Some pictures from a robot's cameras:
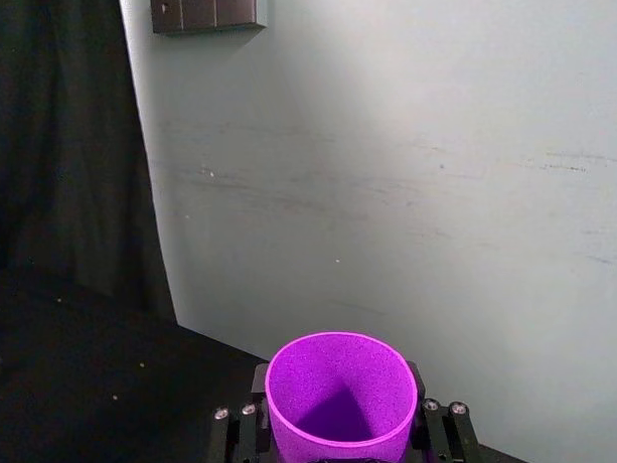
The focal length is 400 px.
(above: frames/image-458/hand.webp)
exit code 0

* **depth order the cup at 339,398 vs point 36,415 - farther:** point 36,415
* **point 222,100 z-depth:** 83.0cm
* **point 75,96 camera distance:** 83.5cm
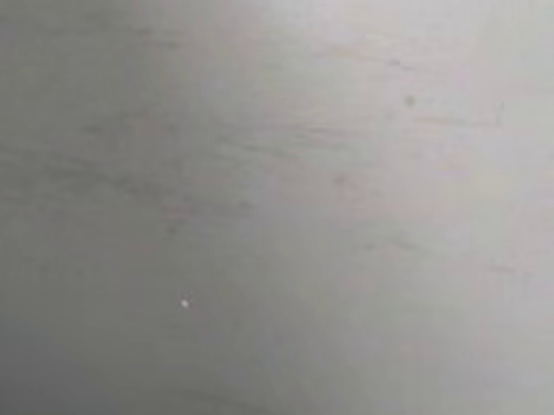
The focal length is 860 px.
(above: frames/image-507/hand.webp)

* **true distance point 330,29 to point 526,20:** 14.1cm
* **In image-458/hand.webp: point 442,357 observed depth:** 74.3cm
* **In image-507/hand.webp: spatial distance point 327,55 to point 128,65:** 18.0cm
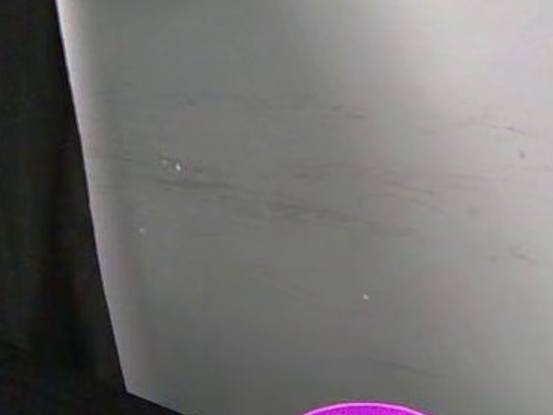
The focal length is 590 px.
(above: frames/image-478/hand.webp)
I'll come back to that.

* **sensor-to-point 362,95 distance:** 73.1cm
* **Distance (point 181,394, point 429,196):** 58.8cm
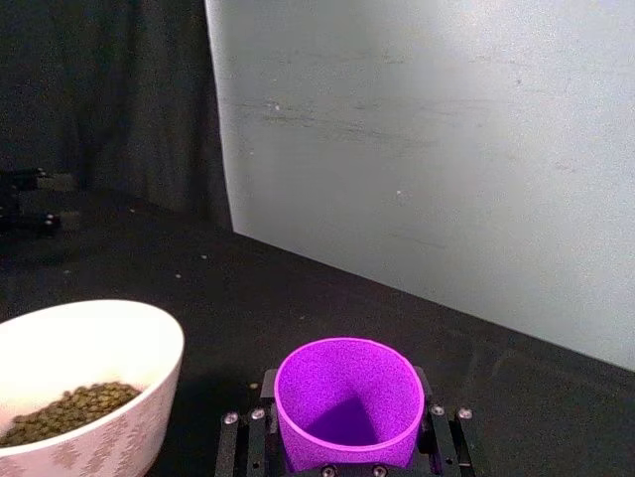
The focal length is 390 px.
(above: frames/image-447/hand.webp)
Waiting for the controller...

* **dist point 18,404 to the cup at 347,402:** 22.9cm
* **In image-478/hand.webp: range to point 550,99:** 61.4cm
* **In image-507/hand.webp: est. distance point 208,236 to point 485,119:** 25.0cm
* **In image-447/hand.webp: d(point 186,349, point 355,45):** 63.1cm
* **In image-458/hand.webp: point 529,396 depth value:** 68.3cm
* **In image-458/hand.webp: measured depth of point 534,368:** 66.6cm
